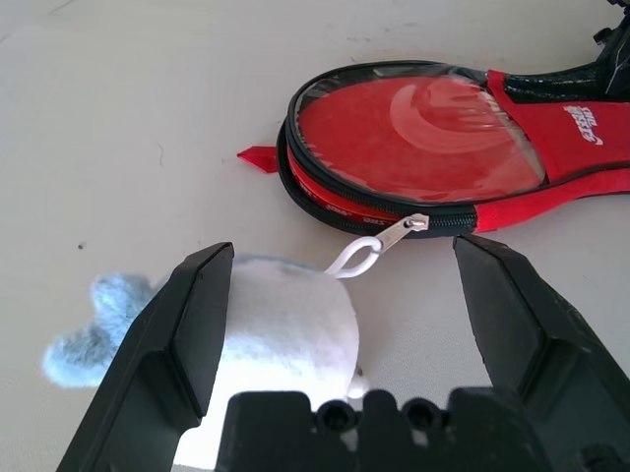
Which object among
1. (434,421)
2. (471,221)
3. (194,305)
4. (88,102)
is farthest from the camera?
(88,102)

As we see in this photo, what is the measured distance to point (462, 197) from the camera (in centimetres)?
22.6

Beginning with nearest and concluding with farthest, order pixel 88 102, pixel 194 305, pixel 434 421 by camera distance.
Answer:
1. pixel 434 421
2. pixel 194 305
3. pixel 88 102

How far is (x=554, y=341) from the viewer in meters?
0.073

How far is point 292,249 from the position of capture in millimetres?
223

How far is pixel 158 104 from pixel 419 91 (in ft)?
0.671

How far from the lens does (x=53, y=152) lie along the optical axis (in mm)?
273

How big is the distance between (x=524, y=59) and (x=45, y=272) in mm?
409

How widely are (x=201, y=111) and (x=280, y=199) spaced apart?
0.115 meters

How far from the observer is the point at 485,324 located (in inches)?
3.93

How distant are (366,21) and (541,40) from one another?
0.171 metres

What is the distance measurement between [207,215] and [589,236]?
9.00 inches

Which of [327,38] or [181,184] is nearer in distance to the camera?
[181,184]

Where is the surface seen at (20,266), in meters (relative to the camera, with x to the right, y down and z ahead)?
(-0.166, 0.016, 0.214)

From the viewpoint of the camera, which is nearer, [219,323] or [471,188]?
[219,323]

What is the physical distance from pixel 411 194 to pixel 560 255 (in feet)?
0.297

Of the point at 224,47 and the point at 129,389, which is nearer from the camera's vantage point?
the point at 129,389

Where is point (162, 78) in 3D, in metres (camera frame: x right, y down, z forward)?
(-0.133, -0.139, 0.332)

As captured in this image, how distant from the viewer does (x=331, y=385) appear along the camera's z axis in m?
0.123

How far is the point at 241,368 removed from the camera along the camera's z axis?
120 mm

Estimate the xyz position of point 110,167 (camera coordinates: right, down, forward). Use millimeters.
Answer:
(-141, -49, 264)

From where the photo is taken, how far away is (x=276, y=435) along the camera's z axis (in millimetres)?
62

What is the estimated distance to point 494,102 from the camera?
28.0 cm
